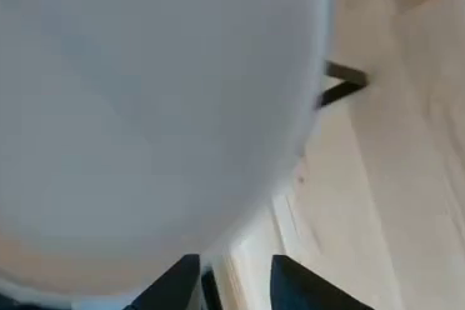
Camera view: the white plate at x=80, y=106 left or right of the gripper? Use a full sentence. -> From the hand's current position, the white plate at x=80, y=106 is to the left.
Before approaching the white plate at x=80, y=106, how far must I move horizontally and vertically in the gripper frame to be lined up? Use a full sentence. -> In the gripper's own frame, pointing the fingers straight at the white plate at x=80, y=106 calls for a shift of 6.3 centimeters left and 3.5 centimeters up.
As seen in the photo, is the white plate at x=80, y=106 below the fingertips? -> No.
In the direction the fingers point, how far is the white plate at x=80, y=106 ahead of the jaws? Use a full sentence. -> Ignoring sideways offset, the white plate at x=80, y=106 is ahead of the fingertips along the gripper's axis by 7.9 centimeters.
